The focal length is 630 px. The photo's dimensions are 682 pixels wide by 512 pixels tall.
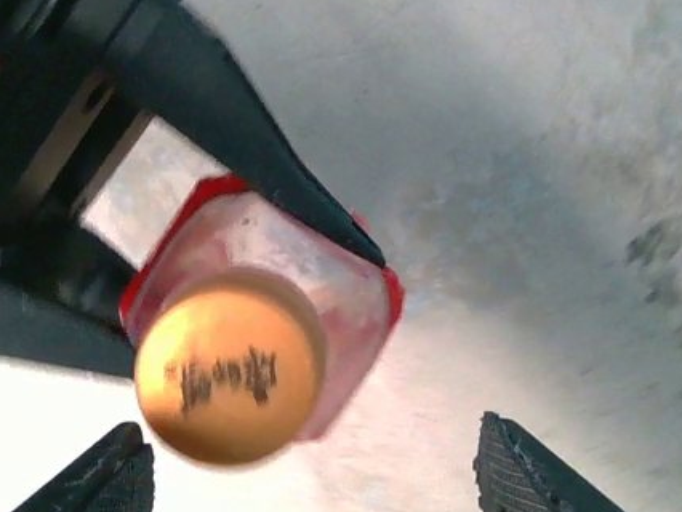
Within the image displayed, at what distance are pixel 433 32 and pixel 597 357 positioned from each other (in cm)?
22.6

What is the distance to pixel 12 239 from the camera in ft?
0.47

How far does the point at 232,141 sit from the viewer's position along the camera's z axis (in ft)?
0.42

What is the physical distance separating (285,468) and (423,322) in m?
0.11

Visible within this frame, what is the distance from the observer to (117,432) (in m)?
0.09

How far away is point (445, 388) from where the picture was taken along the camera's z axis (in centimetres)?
35.2

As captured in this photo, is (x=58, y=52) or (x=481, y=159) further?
(x=481, y=159)

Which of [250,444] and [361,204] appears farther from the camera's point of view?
[361,204]

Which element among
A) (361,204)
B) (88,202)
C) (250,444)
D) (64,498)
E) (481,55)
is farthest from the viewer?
(481,55)

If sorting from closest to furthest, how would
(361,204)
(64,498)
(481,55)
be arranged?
(64,498)
(361,204)
(481,55)

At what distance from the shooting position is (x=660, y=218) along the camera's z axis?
15.05 inches

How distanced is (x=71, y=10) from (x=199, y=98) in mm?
29

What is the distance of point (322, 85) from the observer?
1.310 feet

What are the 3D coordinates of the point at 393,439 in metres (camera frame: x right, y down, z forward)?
(0.028, 0.099, 0.343)

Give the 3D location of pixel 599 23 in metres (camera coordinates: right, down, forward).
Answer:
(0.170, -0.154, 0.417)

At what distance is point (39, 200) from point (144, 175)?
24.6 cm

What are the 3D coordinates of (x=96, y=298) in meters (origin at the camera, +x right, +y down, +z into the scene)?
(-0.066, 0.011, 0.166)

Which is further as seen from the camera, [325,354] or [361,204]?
[361,204]

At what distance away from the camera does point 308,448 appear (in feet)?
1.12

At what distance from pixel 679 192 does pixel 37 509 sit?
404 mm

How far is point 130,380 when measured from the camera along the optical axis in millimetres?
144

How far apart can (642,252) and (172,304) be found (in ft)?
1.14

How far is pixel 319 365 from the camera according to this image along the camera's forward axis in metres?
0.10
